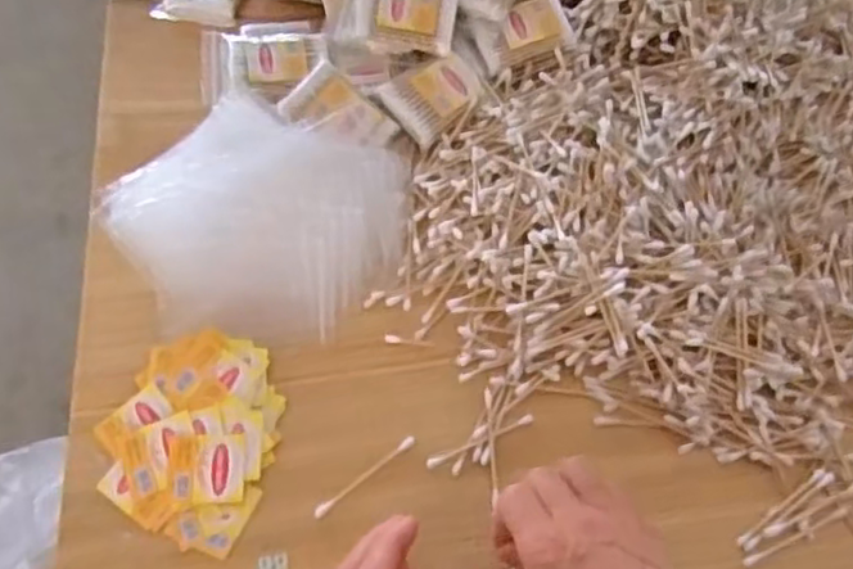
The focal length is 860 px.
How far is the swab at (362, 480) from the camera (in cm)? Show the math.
Opposite edges: (313, 516), (414, 437)
True span ≈ 7.4 cm
Span in pixels = √((414 - 313)² + (516 - 437)²) = 128 px
Distance from the camera = focal length · true span / span in pixels = 860 · 7.4 / 128 = 49.7 cm
